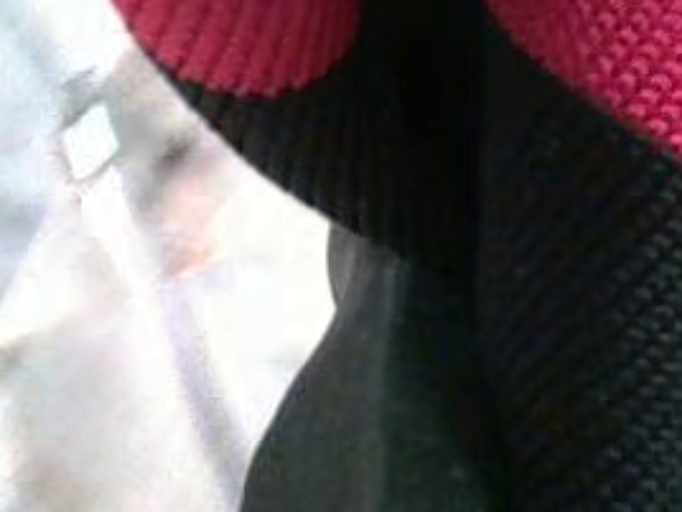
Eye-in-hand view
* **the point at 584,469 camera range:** 6 centimetres
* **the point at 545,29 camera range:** 6 centimetres
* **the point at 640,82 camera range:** 5 centimetres
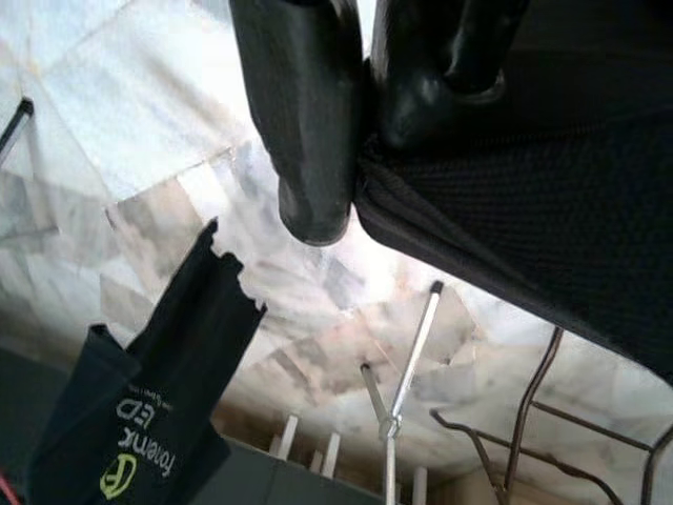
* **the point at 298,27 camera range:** 8 centimetres
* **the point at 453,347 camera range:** 122 centimetres
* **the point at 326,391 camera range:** 157 centimetres
